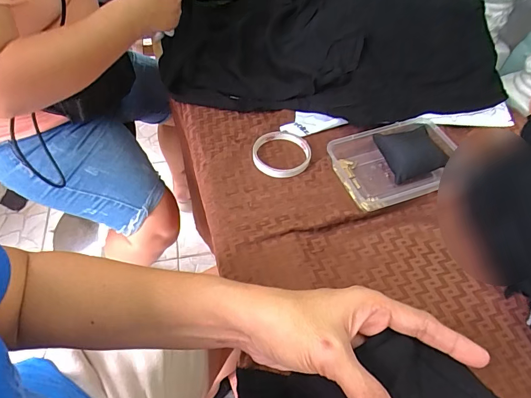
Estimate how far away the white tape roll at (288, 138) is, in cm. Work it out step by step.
Opposite edges: (251, 154), (311, 154)
Real size ≈ 8.7 cm
Size in pixels = 311 − 251 = 60 px
Focal length ≈ 370 px
Distance = focal length × real size / size in pixels = 370 × 8.7 / 60 = 53.6 cm
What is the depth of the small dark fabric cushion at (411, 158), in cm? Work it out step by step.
Opposite edges: (394, 180), (449, 156)
Real size ≈ 8.5 cm
Size in pixels = √((449 − 394)² + (180 − 156)²) = 60 px
Distance = focal length × real size / size in pixels = 370 × 8.5 / 60 = 52.4 cm
